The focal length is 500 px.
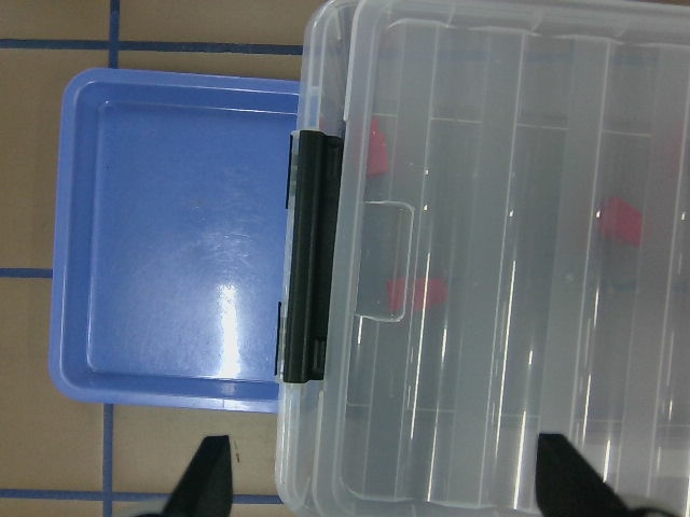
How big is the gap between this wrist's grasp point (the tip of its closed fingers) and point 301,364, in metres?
0.20

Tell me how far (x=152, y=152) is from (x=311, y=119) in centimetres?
24.4

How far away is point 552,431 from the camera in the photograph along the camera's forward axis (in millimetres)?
370

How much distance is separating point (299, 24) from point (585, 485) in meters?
0.52

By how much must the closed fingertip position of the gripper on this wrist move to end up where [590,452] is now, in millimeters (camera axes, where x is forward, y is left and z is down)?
(205, -165, 85)

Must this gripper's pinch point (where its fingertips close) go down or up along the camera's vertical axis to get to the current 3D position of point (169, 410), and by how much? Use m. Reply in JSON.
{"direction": "down", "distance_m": 0.102}

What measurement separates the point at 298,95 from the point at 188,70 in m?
0.13

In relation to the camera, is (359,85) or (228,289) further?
(228,289)

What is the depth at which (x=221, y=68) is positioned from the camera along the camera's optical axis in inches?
20.56

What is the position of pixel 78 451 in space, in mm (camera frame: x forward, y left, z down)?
(525, 287, 205)

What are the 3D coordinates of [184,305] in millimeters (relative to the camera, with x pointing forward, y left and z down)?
(521, 172, 49)

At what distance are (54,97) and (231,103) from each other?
18.8 centimetres

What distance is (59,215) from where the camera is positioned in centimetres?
49.4

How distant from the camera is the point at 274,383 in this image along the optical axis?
1.720 ft

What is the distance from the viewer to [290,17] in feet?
1.71

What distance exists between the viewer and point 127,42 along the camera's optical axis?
52.0 centimetres

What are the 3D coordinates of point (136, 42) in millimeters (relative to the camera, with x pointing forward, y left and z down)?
(521, 223, -226)

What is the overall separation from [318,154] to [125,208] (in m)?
0.27

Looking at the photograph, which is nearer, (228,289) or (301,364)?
(301,364)

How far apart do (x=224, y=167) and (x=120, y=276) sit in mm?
157

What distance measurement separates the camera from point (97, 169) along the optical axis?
518 mm

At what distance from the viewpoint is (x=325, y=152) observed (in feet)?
1.16

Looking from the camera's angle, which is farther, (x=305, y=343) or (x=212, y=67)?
(x=212, y=67)

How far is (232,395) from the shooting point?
507 mm

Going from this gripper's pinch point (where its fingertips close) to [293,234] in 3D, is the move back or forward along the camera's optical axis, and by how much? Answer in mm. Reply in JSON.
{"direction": "forward", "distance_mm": 191}
